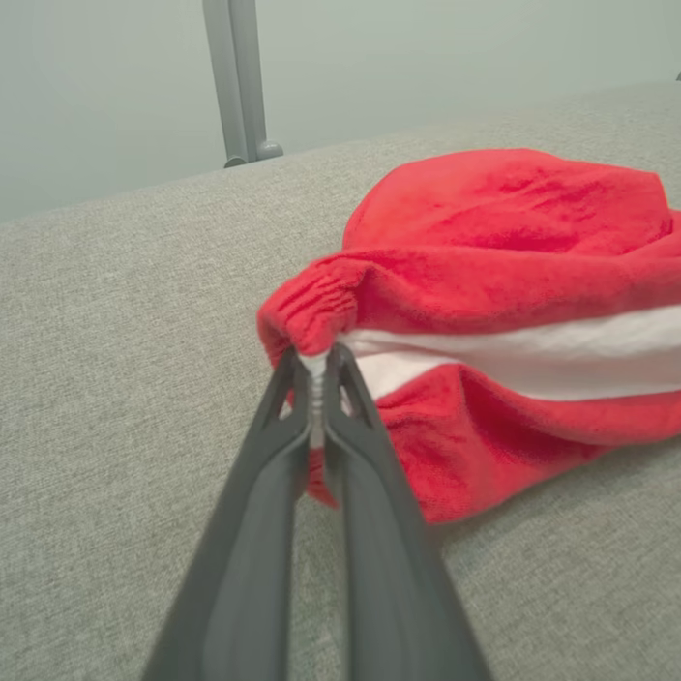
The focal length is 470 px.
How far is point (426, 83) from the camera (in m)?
0.747
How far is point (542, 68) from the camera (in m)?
0.820
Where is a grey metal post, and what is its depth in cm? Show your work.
Pixel: (244, 51)
Endpoints: (215, 83), (261, 77)
Span in the image = √((261 − 215)² + (83 − 77)²) = 46 px
True span ≈ 6.4 cm
Distance from the camera = focal length × true span ÷ span in the image = 470 × 6.4 ÷ 46 = 65.4 cm
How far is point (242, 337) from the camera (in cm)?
21.6
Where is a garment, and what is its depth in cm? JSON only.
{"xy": [566, 317], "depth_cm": 11.9}
